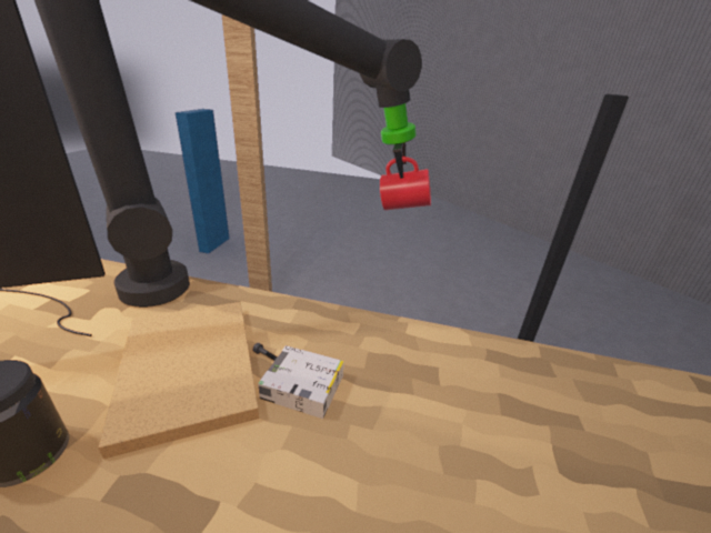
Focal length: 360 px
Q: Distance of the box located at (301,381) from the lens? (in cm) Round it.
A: I'd say 44cm.
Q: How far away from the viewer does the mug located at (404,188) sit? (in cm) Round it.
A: I'd estimate 81cm.
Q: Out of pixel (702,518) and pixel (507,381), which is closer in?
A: Going with pixel (702,518).
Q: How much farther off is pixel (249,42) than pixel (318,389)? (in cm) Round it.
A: The gap is 101cm.
